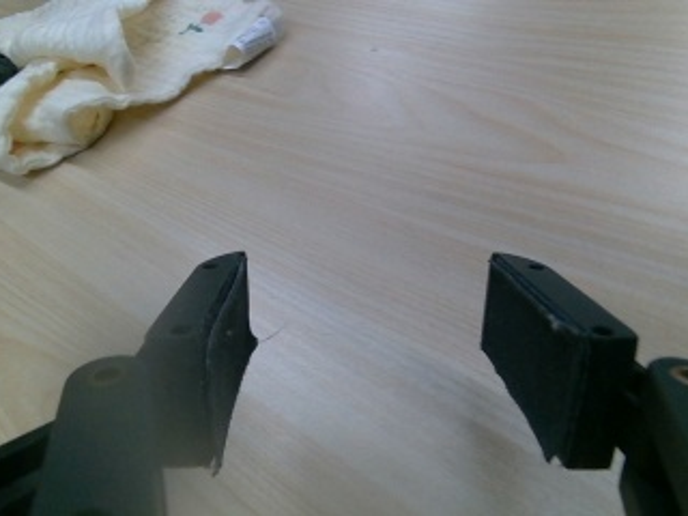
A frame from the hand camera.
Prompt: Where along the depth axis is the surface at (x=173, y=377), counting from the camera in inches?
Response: 2.6

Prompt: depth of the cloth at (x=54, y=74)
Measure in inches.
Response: 9.4

